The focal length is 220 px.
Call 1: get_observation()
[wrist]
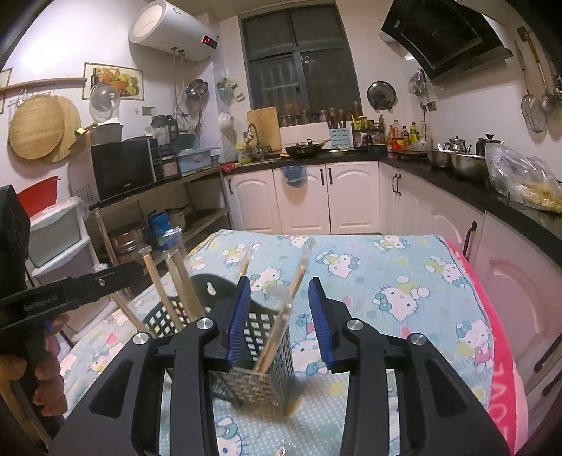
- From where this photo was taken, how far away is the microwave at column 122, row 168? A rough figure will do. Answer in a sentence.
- The camera sees the microwave at column 122, row 168 at a depth of 81 cm.
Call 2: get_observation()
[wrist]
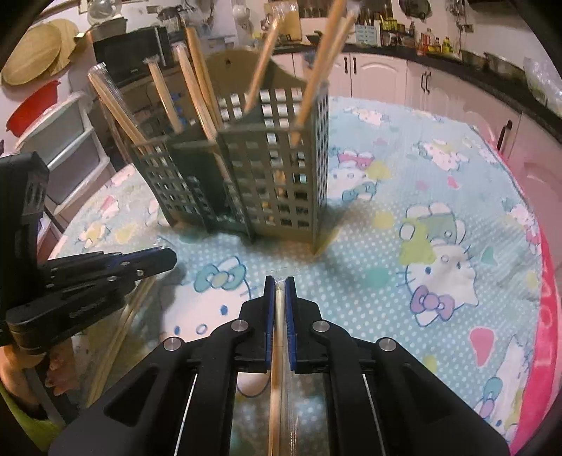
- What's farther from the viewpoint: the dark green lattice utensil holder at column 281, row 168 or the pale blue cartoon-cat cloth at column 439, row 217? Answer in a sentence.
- Seen from the camera, of the dark green lattice utensil holder at column 281, row 168 and the pale blue cartoon-cat cloth at column 439, row 217 the further one is the pale blue cartoon-cat cloth.
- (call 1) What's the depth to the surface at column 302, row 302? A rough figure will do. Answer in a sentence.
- The surface at column 302, row 302 is at a depth of 39 cm.
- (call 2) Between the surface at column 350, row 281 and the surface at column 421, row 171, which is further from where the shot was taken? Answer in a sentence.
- Of the two, the surface at column 421, row 171 and the surface at column 350, row 281, the farther is the surface at column 421, row 171.
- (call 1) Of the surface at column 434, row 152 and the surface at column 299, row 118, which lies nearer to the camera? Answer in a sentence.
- From the camera's viewpoint, the closer of the surface at column 434, row 152 and the surface at column 299, row 118 is the surface at column 434, row 152.
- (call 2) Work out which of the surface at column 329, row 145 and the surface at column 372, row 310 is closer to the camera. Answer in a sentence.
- Of the surface at column 329, row 145 and the surface at column 372, row 310, the one in front from the camera's view is the surface at column 372, row 310.
